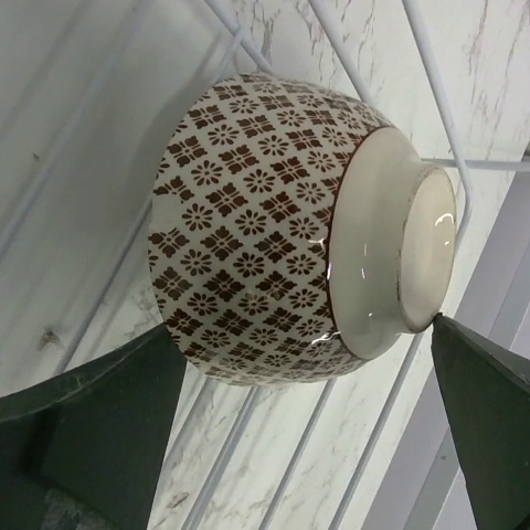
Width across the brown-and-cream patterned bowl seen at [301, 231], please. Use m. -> 0.092 m or so.
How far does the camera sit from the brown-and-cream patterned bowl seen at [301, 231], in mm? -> About 105 mm from the camera.
